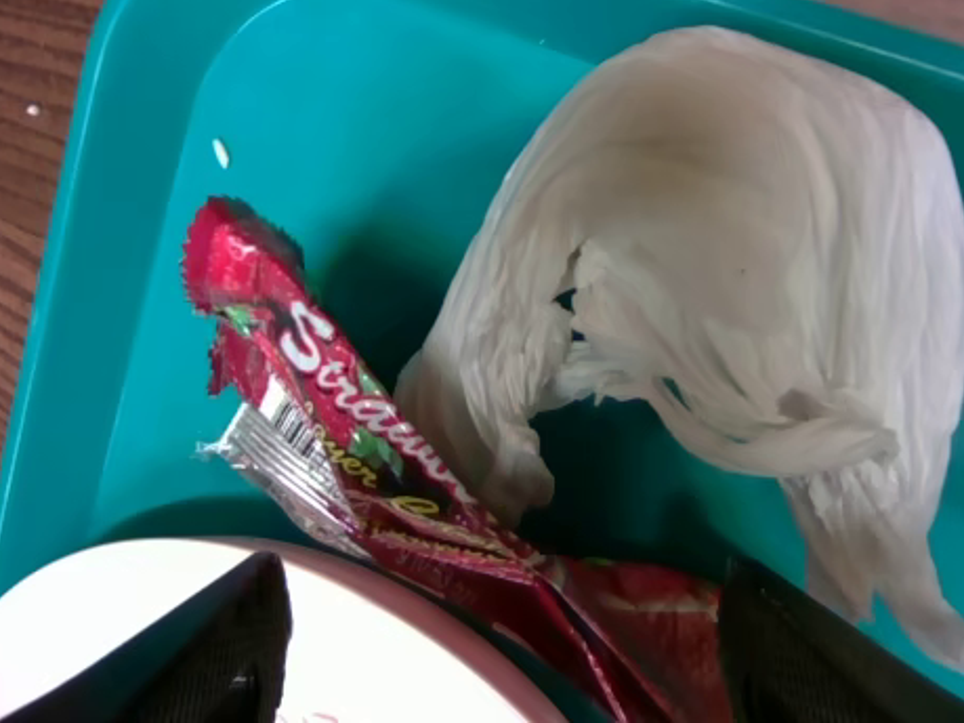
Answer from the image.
The teal tray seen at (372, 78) lies ahead of the gripper tips, along the gripper axis, by 7cm.
The gripper's remaining advance to be level with the large round white plate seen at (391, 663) is 2cm.
In the eye-in-hand camera, the up/down gap between the gripper's aim and the teal tray is 6cm up.
Aligning the fingers with the large round white plate, as seen in the wrist camera, takes a vertical move of 4cm down.
In the photo, the large round white plate is found to the left of the gripper.
